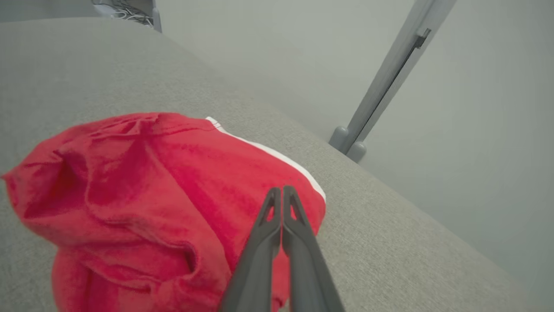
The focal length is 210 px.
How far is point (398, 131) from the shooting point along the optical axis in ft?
1.599

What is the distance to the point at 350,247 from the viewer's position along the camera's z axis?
194mm

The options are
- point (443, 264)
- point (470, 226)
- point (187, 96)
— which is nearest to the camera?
point (443, 264)

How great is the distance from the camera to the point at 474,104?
0.373m

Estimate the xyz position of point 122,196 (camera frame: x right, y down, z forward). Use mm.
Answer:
(-88, 13, 121)

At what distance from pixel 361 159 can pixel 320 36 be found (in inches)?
12.87

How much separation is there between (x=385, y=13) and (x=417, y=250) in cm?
44.7

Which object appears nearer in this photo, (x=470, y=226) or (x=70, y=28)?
(x=70, y=28)

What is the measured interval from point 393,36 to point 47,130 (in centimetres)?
56.3

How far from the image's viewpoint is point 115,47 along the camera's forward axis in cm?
34.3

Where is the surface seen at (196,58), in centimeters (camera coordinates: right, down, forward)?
(-15.0, -21.8, 39.8)

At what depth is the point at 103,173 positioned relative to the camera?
0.393 feet

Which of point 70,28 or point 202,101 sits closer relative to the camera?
point 202,101

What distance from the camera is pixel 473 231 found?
0.465 m

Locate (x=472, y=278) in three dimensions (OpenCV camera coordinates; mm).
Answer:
(203, 107, 211)

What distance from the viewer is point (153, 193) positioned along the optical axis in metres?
0.125

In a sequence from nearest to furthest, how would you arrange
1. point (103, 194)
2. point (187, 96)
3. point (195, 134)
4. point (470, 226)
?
1. point (103, 194)
2. point (195, 134)
3. point (187, 96)
4. point (470, 226)

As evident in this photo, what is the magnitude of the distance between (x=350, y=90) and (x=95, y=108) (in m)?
0.508

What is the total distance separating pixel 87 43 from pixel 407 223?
0.539 metres

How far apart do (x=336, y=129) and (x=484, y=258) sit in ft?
1.407

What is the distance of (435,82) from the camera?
40.0 centimetres

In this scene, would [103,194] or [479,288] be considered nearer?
[103,194]

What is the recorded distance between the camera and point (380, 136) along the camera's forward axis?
0.522 metres
